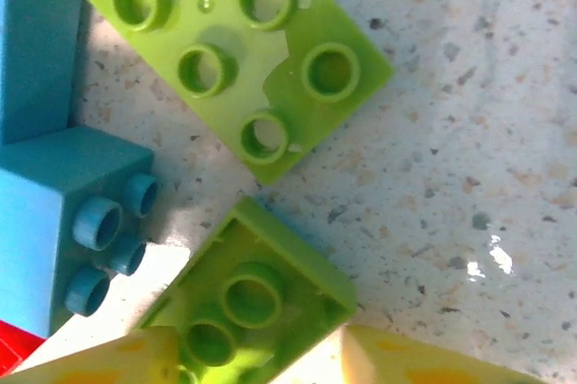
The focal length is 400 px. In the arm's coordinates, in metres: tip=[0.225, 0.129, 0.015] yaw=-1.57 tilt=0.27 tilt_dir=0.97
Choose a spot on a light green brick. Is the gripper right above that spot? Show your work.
Light green brick: at (252, 296)
Spot straight below the gripper: (259, 344)
Error right in the image ≈ -0.001 m
Error up in the image ≈ 0.015 m
Image right, in the arm's axes = (cos(yaw), sin(yaw)) = (cos(-1.57), sin(-1.57)) = (0.001, -1.000)
Image up, in the arm's axes = (-sin(yaw), cos(yaw)) = (1.000, 0.001)
Move = error right * image right + error up * image up = -0.001 * (0.001, -1.000) + 0.015 * (1.000, 0.001) = (0.015, 0.001) m
Goal = tip + move = (0.225, 0.129) + (0.015, 0.001) = (0.240, 0.130) m
Length of the move = sqrt(0.015^2 + 0.001^2) = 0.015 m
Lined up (within 0.02 m)? 0.015 < 0.02, so yes
